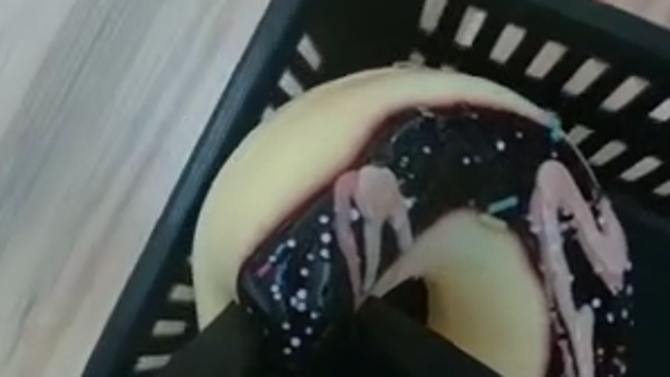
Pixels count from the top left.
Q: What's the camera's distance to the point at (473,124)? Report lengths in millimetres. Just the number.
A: 111
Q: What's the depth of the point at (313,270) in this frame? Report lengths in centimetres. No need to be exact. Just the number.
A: 9
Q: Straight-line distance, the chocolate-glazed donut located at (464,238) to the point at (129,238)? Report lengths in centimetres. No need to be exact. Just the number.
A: 9
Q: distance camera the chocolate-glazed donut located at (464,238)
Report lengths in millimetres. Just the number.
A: 112
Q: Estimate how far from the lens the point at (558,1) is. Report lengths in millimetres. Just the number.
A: 115
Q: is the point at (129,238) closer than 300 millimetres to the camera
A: Yes
